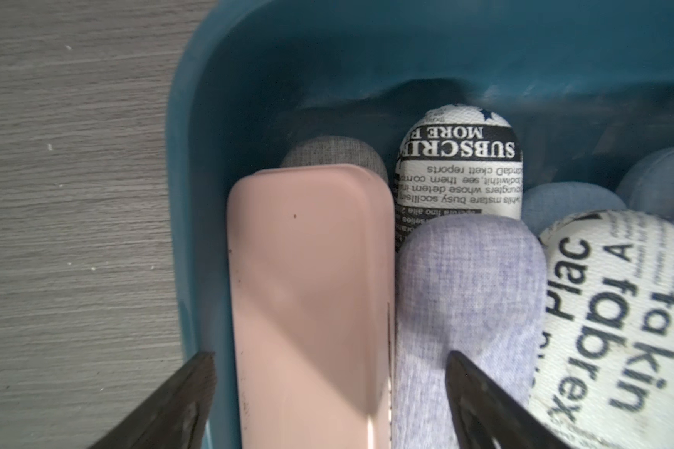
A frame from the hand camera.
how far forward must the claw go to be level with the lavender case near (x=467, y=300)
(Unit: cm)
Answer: 0.9 centimetres
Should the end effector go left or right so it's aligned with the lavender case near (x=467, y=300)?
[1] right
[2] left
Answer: [1]
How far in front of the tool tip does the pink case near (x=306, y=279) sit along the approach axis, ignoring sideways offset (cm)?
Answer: 1.1 centimetres
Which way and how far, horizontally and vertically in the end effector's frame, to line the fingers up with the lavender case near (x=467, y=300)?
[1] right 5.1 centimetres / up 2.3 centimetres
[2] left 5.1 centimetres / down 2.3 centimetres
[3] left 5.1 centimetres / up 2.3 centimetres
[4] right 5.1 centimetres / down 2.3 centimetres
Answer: [1]
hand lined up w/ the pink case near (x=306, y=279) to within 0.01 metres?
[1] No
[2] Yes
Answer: [1]
